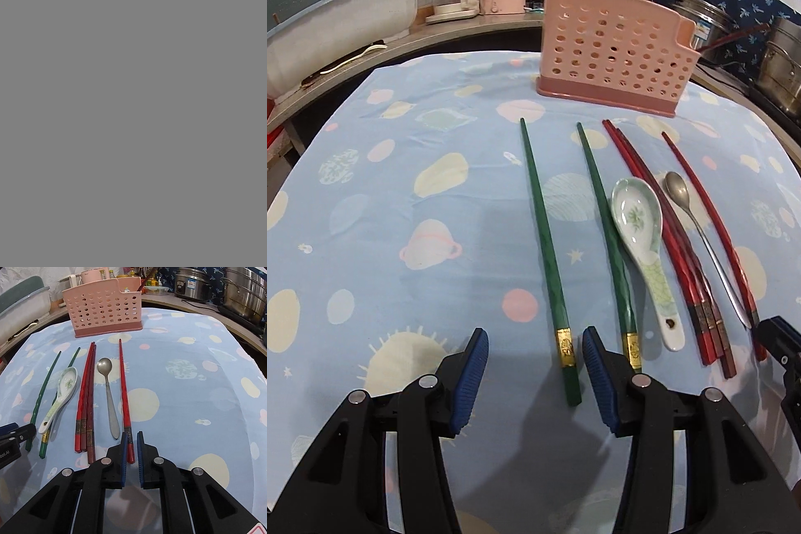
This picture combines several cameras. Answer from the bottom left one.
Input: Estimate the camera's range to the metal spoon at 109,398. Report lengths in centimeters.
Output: 16.8 centimeters
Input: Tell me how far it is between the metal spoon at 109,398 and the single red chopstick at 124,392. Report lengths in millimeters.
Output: 22 millimeters
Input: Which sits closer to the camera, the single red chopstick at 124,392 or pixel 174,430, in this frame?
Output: pixel 174,430
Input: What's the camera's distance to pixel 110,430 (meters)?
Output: 0.140 meters
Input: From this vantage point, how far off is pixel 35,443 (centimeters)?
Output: 13.2 centimeters
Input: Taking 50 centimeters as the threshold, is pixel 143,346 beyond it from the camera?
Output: no
